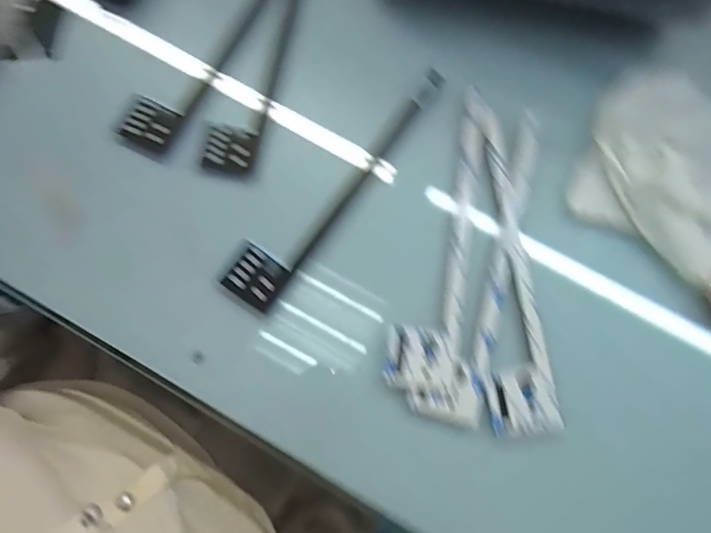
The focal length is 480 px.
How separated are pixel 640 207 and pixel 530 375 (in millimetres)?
146

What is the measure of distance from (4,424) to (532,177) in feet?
1.289

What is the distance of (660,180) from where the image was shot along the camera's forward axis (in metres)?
0.340

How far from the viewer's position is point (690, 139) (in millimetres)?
344

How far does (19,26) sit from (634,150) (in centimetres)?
45.1

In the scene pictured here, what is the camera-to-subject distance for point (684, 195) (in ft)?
1.115

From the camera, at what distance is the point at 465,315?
321 millimetres

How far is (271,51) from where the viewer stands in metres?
0.365

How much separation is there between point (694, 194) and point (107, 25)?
0.447 metres

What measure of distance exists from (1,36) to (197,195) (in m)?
0.180

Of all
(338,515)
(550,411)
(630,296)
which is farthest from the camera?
(338,515)

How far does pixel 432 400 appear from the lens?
306 mm

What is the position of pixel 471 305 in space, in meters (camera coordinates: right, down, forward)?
(0.078, 0.026, 0.323)

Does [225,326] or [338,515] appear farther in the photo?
[338,515]

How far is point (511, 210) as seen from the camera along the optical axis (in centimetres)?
34.3

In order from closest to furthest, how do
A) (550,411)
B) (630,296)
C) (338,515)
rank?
(550,411) < (630,296) < (338,515)

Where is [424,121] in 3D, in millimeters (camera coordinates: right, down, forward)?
(51, -108, 355)

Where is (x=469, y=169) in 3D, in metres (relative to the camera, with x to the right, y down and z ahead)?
(0.083, -0.071, 0.349)

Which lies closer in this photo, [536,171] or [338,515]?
[536,171]

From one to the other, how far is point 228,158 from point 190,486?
24.2 cm

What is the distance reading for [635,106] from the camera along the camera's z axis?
35.0 centimetres

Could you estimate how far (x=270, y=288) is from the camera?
31.4cm
